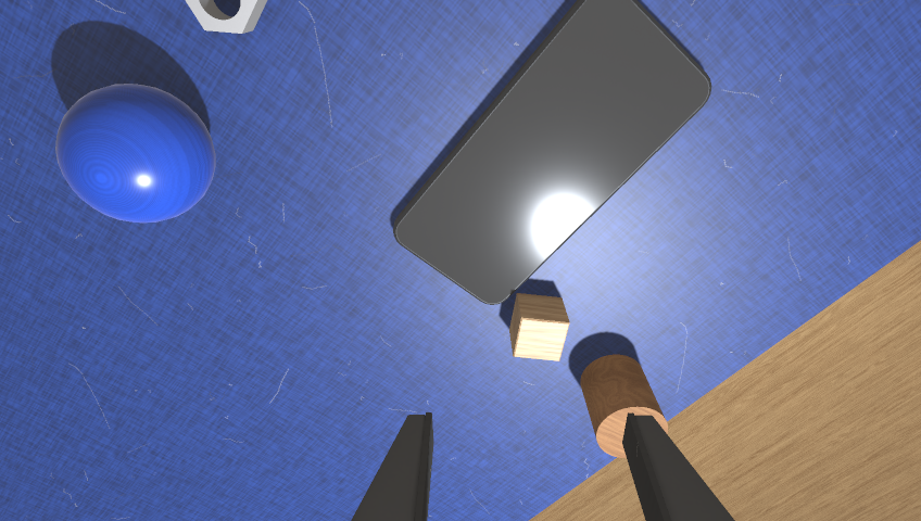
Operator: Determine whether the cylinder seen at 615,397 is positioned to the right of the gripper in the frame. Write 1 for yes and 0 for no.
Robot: 1
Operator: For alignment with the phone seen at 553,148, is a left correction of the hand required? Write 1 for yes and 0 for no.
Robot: 0
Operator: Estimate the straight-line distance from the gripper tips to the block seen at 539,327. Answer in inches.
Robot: 6.5 in
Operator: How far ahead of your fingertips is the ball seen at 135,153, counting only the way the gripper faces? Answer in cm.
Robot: 11.3 cm
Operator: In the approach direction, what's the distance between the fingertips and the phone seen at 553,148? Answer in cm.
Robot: 16.1 cm
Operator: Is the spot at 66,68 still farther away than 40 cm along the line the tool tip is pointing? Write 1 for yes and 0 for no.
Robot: 0
